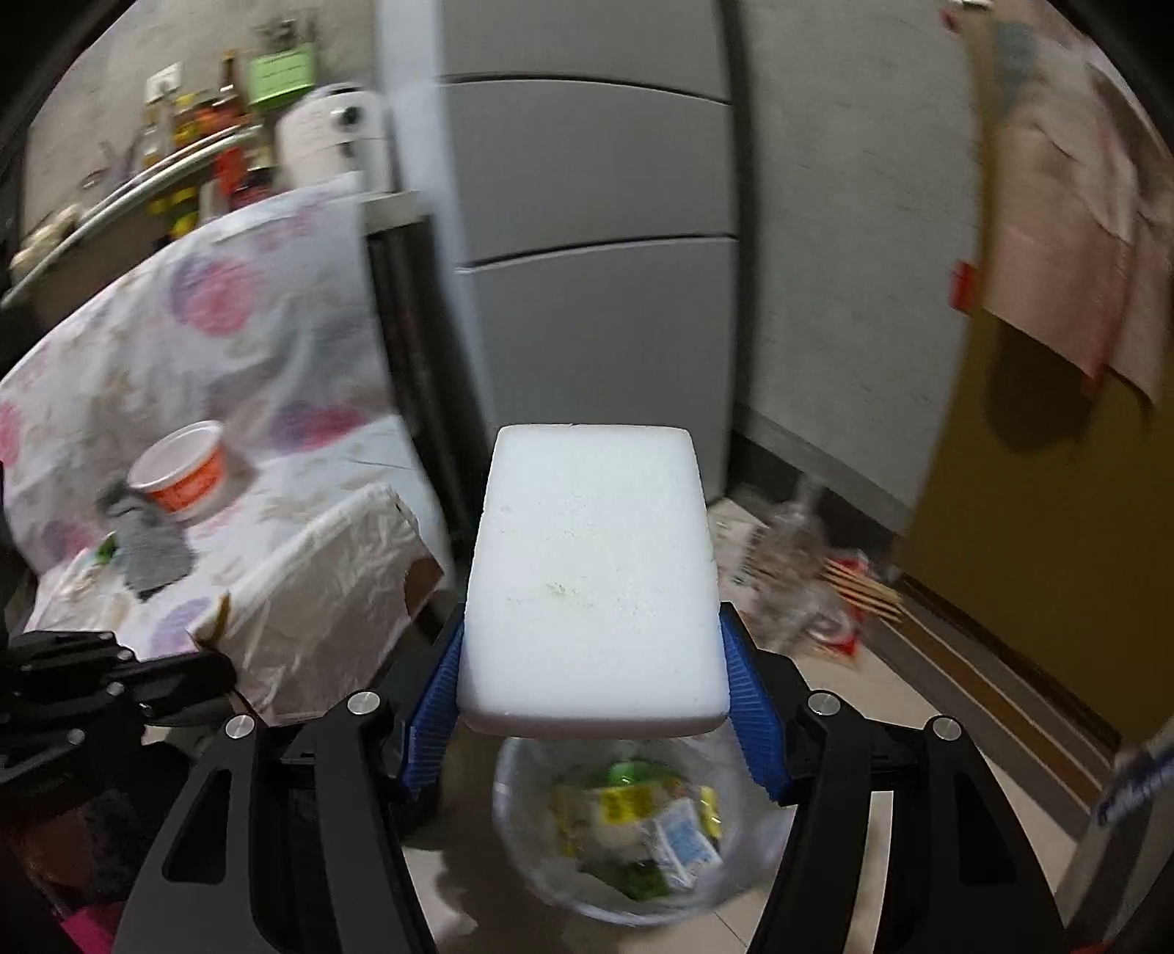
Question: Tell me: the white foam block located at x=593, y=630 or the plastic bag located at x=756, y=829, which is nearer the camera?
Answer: The white foam block.

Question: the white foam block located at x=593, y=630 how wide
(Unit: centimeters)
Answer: Around 6.5 cm.

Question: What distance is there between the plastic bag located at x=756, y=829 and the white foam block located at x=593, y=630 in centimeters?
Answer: Around 39.2 cm.

